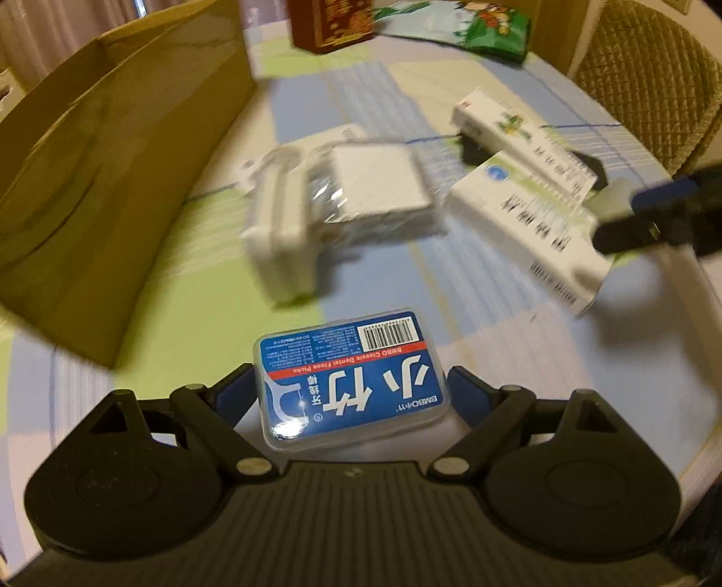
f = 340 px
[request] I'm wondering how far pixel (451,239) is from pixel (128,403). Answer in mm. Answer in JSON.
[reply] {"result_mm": 202}
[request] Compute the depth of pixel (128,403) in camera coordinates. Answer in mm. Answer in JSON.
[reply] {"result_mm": 77}
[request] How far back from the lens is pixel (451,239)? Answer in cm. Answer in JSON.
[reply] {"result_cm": 21.6}
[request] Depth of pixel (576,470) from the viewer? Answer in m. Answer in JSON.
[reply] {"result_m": 0.050}
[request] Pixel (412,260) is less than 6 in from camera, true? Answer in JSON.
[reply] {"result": false}
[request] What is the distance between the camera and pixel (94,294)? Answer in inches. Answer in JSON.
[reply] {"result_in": 6.0}
